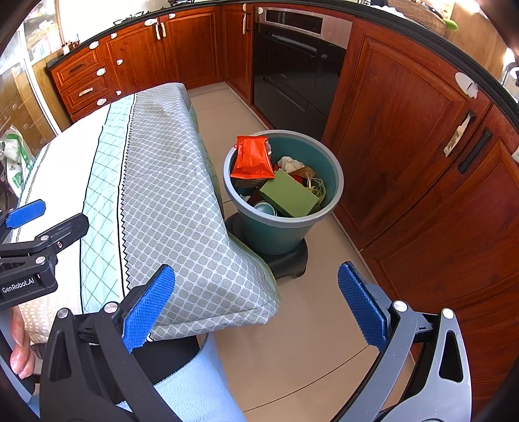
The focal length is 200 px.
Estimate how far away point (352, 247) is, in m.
0.73
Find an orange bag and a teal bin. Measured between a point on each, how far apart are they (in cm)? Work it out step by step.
Orange bag: at (251, 159), depth ~ 35.9 cm
Teal bin: at (334, 175), depth ~ 38.3 cm
Difference in the image plane ~ 17.0 cm
Depth difference = 38.3 - 35.9 = 2.4 cm
Straight-line distance = sqrt(difference in the image plane**2 + depth difference**2) = sqrt(17.0**2 + 2.4**2) = 17.2 cm
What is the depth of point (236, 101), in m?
1.25
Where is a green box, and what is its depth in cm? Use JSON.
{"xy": [288, 194], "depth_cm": 35.6}
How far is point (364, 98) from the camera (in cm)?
39.3
